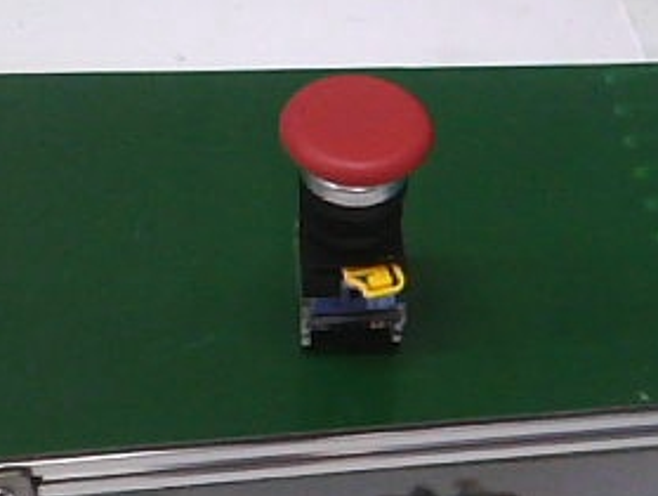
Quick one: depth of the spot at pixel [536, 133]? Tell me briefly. About 401 mm from the camera.
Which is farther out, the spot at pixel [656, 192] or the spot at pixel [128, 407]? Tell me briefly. The spot at pixel [656, 192], it's more distant.
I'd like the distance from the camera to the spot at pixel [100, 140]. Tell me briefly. Somewhere near 391 mm.
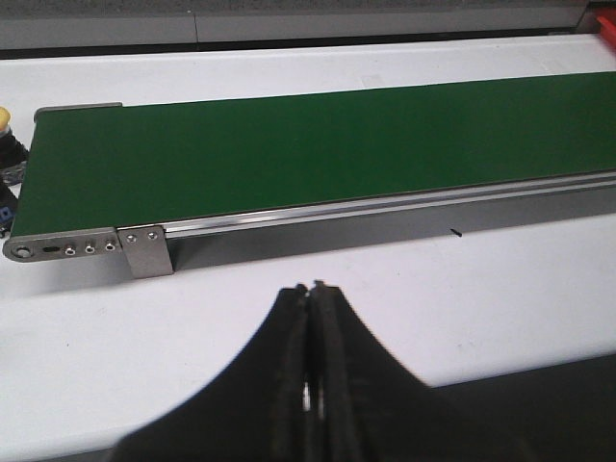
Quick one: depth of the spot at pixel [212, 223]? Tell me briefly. About 383 mm from the camera.
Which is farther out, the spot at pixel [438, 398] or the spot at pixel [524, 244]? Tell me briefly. The spot at pixel [524, 244], it's more distant.
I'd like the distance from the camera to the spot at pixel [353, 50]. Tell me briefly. Somewhere near 679 mm.
